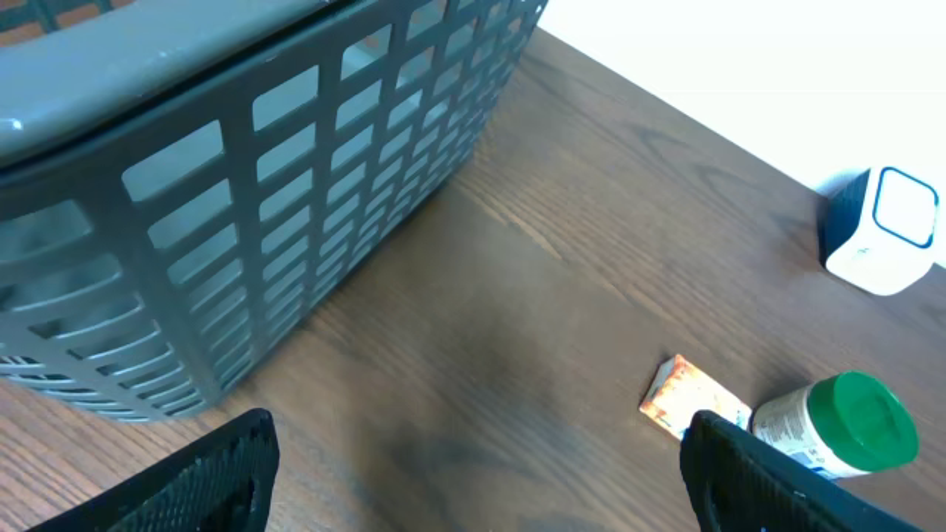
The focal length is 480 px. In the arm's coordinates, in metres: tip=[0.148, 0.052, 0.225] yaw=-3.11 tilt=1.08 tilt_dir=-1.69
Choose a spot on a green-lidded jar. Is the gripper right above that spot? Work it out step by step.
Green-lidded jar: at (838, 423)
Spot straight below the gripper: below the image
Offset right in the image ~ 0.304 m
Offset up in the image ~ 0.071 m
Image right, in the arm's axes = (cos(yaw), sin(yaw)) = (cos(-3.11), sin(-3.11)) = (-1.000, -0.032)
Image up, in the arm's axes = (-sin(yaw), cos(yaw)) = (0.032, -1.000)
Move = offset right * image right + offset up * image up = 0.304 * (-1.000, -0.032) + 0.071 * (0.032, -1.000) = (-0.302, -0.081) m
New position = tip + move = (0.148, 0.052) + (-0.302, -0.081) = (-0.154, -0.029) m
Length of the move = sqrt((-0.302)**2 + (-0.081)**2) = 0.313 m
Lined up (within 0.02 m)? 0.313 >= 0.02, so no
